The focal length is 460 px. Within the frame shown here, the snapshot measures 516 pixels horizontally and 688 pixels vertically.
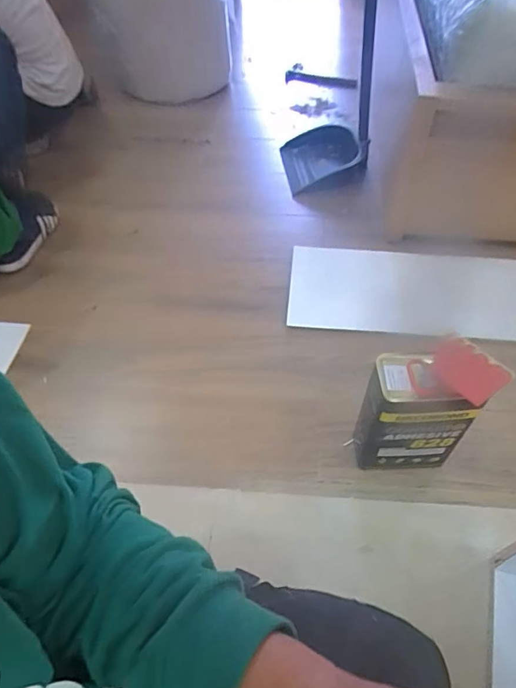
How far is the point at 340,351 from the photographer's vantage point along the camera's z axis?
3.269ft

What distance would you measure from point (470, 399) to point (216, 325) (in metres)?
0.594

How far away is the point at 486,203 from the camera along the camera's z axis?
1.189m

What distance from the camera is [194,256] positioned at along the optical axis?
3.957 ft

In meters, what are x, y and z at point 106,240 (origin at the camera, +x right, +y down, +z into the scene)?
(-0.402, -0.276, 1.286)

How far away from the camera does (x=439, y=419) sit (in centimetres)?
68.0

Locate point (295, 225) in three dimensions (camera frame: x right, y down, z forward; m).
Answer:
(0.107, -0.326, 1.277)

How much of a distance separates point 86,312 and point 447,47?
3.291 feet

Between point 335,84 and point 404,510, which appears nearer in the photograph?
point 404,510

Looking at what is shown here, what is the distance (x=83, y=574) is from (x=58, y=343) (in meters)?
0.827

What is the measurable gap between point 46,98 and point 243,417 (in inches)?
40.98

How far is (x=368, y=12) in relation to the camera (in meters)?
1.150

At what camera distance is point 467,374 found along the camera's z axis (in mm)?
645

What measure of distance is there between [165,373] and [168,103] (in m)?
1.147

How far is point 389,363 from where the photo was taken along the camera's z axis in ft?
2.233

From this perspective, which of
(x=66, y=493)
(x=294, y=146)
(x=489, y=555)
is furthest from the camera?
(x=294, y=146)

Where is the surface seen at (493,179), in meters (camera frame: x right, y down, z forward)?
(0.589, -0.412, 1.121)

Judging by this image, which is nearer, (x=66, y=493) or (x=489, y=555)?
(x=66, y=493)

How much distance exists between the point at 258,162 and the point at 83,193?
50.8 cm

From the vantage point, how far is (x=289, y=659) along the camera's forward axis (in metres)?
0.229

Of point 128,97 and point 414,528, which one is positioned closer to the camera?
point 414,528

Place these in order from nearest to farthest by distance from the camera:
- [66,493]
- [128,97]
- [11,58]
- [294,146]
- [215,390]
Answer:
[66,493] → [215,390] → [11,58] → [294,146] → [128,97]

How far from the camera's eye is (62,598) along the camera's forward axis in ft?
0.952
